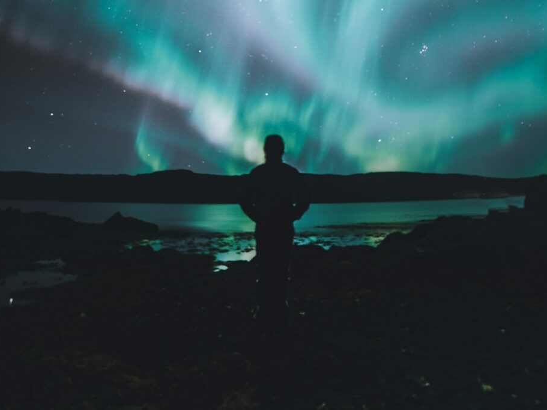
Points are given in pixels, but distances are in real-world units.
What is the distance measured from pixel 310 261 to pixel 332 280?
9.00ft

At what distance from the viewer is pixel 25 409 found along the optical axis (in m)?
4.43

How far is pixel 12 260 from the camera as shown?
62.7ft

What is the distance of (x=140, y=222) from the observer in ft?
144

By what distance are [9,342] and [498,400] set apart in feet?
24.9

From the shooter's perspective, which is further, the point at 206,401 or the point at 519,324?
the point at 519,324

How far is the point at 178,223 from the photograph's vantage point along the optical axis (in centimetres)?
7570

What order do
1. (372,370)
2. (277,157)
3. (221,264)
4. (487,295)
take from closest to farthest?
(372,370) → (277,157) → (487,295) → (221,264)

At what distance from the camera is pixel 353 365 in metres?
5.65

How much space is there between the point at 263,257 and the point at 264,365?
1.78 m

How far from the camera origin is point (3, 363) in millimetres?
5632

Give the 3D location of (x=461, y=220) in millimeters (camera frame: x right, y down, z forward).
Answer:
(14771, 1189, 30754)

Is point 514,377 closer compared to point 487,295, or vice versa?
point 514,377

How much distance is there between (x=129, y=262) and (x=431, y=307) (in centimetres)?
1344

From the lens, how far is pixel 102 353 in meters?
6.27

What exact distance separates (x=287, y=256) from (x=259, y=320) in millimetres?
1201

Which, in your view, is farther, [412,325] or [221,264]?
[221,264]

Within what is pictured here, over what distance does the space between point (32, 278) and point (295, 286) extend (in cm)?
1038

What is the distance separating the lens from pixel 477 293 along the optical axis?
32.3ft

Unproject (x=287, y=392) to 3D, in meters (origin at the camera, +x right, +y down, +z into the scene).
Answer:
(0.17, 2.33, 4.87)

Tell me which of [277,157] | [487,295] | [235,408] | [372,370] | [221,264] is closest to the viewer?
[235,408]

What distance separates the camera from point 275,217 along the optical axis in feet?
21.6

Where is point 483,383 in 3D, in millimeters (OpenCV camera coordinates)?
(2601, 2222, 4856)
